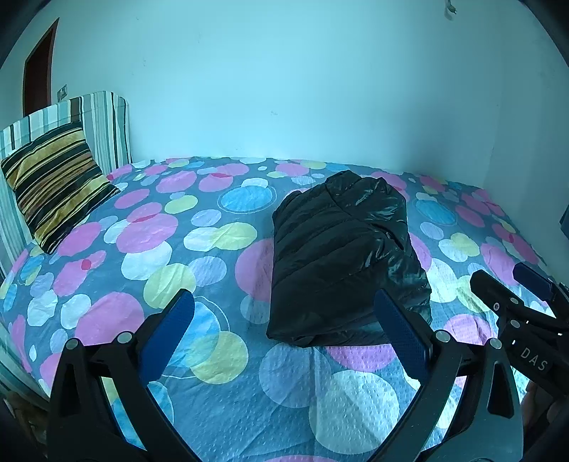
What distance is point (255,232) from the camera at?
0.481 meters
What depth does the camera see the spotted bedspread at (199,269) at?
0.373 meters
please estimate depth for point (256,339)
0.265 meters
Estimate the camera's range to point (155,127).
0.835 meters
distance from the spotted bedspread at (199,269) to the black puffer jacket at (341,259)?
0.262 meters
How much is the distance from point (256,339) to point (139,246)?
0.340 meters
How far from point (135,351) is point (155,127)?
1.103 meters
